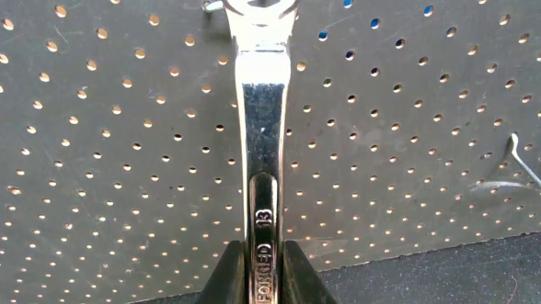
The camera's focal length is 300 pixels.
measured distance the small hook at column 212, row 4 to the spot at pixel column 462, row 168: 195 millimeters
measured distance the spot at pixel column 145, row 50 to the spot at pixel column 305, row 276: 128 millimeters
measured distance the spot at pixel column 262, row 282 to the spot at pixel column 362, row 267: 213 millimeters
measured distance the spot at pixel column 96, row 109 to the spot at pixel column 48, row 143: 40 millimeters
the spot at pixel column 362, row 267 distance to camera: 271 millimeters
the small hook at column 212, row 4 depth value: 134 millimeters
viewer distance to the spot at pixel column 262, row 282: 87 millimeters
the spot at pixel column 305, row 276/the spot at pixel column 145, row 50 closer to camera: the spot at pixel column 305, row 276
